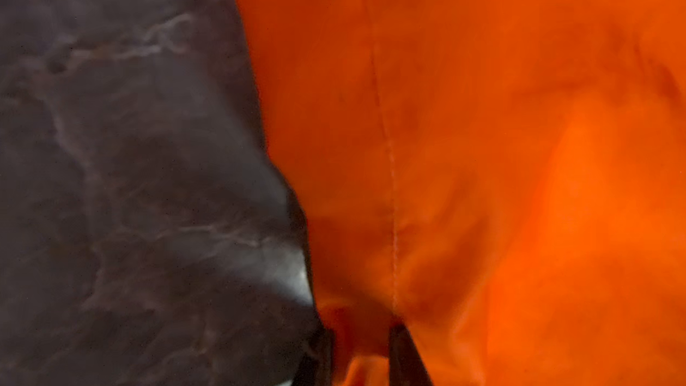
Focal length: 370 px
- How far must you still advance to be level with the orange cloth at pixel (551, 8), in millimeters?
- Only counting the approach direction, the orange cloth at pixel (551, 8) is forward of the fingertip plane by 32 millimeters.
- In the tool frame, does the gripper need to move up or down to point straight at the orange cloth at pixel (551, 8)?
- For pointing at the orange cloth at pixel (551, 8), the required vertical shift in gripper coordinates is up.
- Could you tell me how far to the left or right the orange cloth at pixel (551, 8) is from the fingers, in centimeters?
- The left/right gap between the gripper fingers and the orange cloth at pixel (551, 8) measures 4.8 centimeters right.
